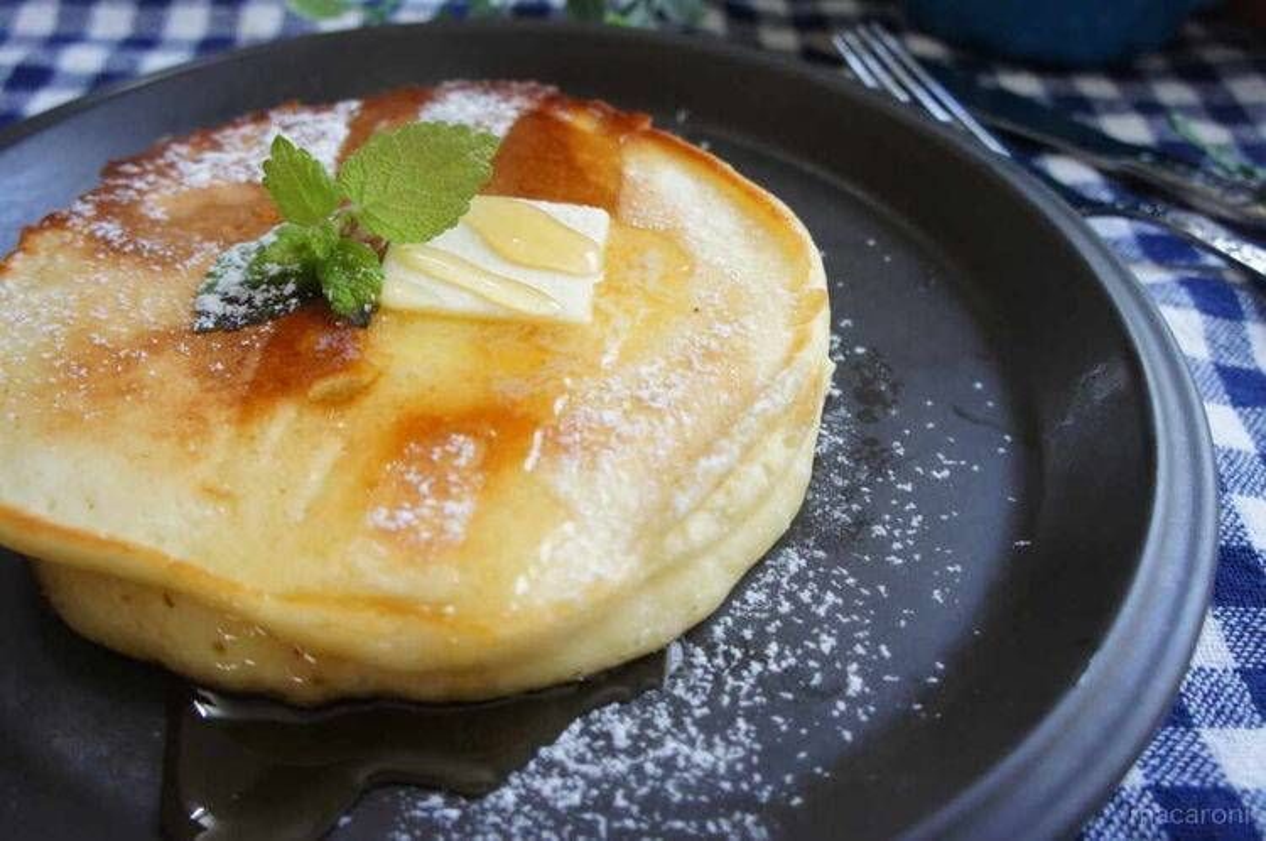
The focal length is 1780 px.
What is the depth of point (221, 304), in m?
0.29
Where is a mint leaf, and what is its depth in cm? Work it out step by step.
Pixel: (417, 179)
Opposite edges: (353, 205), (497, 144)
Apparent size = √((497 − 353)² + (205 − 144)²) = 156 px
True size ≈ 2.5 cm
Distance from the camera = focal length × true size / apparent size = 1780 × 2.5 / 156 = 28.5 cm
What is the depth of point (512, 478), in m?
0.26
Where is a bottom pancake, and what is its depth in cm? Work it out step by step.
Pixel: (568, 659)
Opposite edges: (81, 632), (784, 531)
Apparent size = √((784 − 81)² + (632 − 531)²) = 710 px
True size ≈ 10.6 cm
Distance from the camera = focal length × true size / apparent size = 1780 × 10.6 / 710 = 26.6 cm
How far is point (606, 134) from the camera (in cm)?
33.3
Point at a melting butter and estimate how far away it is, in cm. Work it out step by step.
Pixel: (505, 264)
Opposite edges: (384, 282), (605, 249)
Apparent size = √((605 − 384)² + (282 − 249)²) = 223 px
True size ≈ 3.6 cm
Distance from the camera = focal length × true size / apparent size = 1780 × 3.6 / 223 = 28.7 cm
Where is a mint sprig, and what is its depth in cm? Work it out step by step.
Pixel: (343, 222)
Opposite edges: (194, 320), (488, 134)
Apparent size = √((488 − 194)² + (320 − 134)²) = 348 px
True size ≈ 5.6 cm
Distance from the camera = focal length × true size / apparent size = 1780 × 5.6 / 348 = 28.6 cm
